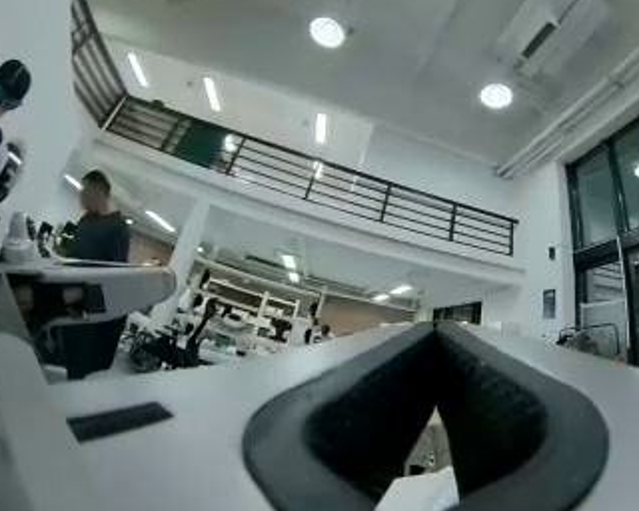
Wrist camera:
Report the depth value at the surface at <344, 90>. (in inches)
206.2 in

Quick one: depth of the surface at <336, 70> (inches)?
206.1 in

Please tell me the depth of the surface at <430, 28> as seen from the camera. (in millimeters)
3895 mm

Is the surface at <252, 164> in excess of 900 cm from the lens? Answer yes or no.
no

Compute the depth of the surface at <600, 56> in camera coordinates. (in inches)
104.3 in

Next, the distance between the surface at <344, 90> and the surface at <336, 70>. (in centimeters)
47.3 cm

